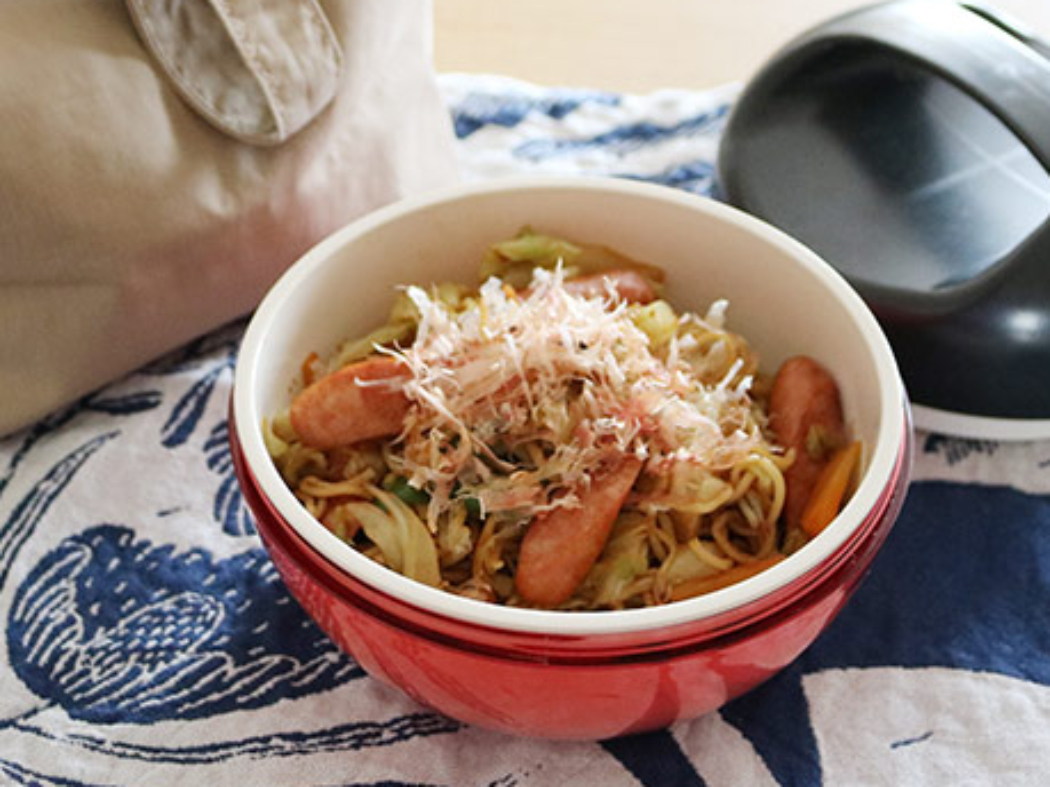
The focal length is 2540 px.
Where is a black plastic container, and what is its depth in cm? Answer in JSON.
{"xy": [998, 211], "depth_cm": 62.0}
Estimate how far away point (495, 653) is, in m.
0.497
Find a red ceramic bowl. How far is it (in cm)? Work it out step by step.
Pixel: (575, 641)
Opposite edges: (236, 454), (904, 477)
Size in the image = sqrt((904 - 236)^2 + (477 - 454)^2) = 668 px
Real size ≈ 13.7 cm
Distance = focal length * real size / size in the image = 2540 * 13.7 / 668 = 52.1 cm
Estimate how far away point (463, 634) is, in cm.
49.7
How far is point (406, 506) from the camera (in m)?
0.536
